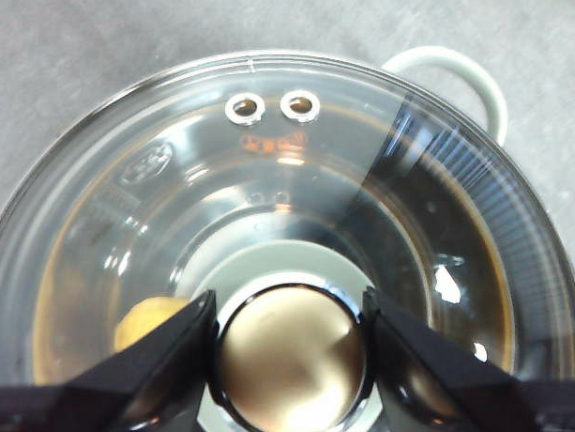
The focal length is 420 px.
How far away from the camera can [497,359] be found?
0.179 meters

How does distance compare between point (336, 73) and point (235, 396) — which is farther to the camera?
point (336, 73)

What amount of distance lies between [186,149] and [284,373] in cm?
11.5

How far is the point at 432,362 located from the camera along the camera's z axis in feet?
0.278

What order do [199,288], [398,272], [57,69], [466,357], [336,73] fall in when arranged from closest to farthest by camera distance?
1. [466,357]
2. [199,288]
3. [336,73]
4. [398,272]
5. [57,69]

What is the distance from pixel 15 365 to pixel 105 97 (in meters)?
0.229

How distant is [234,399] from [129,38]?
1.032 feet

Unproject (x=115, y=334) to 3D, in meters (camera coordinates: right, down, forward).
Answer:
(-0.074, 0.051, 0.185)

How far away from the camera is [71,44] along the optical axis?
33.1cm

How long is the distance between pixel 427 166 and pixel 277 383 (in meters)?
0.125

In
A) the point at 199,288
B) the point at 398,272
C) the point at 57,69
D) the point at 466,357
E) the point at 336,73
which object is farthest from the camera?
the point at 57,69

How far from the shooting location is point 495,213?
182mm

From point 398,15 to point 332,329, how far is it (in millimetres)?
319

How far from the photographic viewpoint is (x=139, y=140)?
176 mm

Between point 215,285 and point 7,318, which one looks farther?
point 7,318

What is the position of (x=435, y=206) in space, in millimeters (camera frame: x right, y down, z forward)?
(67, -4, 193)

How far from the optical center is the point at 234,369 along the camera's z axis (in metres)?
0.103

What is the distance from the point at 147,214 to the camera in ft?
0.623

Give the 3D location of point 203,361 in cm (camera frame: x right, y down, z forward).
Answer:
(-2.1, 3.7, 10.8)

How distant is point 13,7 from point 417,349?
0.394m

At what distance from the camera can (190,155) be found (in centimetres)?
18.7

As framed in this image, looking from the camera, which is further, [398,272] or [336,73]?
[398,272]

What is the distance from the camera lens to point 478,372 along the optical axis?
0.266ft
